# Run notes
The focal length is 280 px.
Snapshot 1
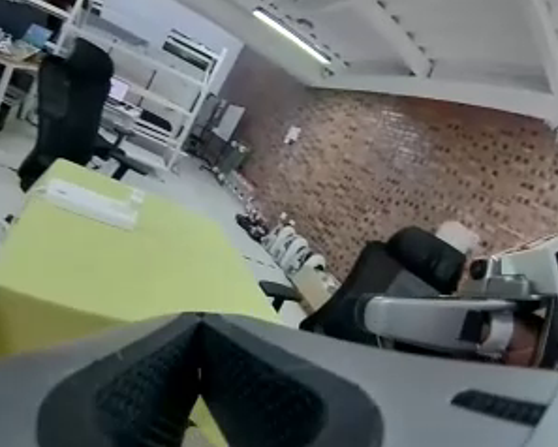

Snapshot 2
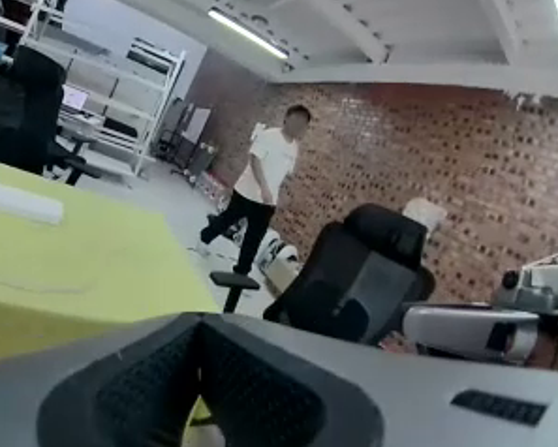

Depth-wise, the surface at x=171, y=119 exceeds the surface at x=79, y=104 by 12.3 feet.
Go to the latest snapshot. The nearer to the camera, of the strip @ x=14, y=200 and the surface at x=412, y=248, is the strip @ x=14, y=200.
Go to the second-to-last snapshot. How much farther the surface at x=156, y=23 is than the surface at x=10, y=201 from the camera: 11.1 feet.
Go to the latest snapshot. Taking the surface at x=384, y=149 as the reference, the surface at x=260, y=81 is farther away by 7.0 feet.
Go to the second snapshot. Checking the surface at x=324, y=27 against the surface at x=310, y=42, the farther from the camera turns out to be the surface at x=310, y=42.
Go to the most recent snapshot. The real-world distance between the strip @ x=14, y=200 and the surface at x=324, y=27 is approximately 12.1 feet.
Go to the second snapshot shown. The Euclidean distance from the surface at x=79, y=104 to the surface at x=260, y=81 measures 11.6 feet.
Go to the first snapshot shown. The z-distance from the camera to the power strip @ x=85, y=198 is 1.8 feet.
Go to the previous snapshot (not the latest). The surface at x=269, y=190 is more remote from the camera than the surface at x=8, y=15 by 9.7 feet.
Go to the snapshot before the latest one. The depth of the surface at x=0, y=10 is 5.1 feet.
